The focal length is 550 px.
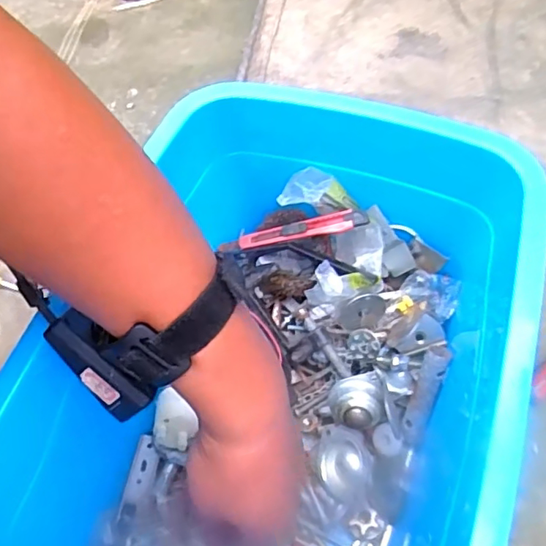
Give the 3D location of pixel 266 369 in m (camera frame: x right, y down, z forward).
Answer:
(-0.003, 0.052, 0.294)

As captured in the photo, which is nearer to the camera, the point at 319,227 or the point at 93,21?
the point at 319,227

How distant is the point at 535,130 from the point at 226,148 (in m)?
0.406

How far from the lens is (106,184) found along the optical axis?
23.2 cm

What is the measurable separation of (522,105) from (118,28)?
22.62 inches

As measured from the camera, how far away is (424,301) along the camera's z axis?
18.68 inches

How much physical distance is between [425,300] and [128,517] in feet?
0.998

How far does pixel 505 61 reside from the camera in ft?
2.359

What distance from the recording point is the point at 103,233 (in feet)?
0.772

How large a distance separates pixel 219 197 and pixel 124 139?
25.1 centimetres

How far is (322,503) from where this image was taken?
441mm

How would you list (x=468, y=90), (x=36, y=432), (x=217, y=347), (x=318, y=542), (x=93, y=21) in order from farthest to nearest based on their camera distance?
1. (x=93, y=21)
2. (x=468, y=90)
3. (x=318, y=542)
4. (x=36, y=432)
5. (x=217, y=347)

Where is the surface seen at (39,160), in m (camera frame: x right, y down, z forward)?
(-0.091, -0.044, 0.214)

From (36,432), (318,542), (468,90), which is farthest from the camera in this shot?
(468,90)

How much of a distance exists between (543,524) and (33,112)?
1.566 feet

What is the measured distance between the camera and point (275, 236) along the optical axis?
486 millimetres

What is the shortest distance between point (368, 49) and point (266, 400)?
603 millimetres

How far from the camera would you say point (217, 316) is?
0.275m

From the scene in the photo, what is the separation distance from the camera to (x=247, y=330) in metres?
0.288

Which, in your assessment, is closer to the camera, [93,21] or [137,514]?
[137,514]

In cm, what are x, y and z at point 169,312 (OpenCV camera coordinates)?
(-4.9, 1.9, 26.1)

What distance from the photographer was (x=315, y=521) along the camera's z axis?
1.445ft

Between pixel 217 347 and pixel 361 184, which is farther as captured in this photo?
pixel 361 184
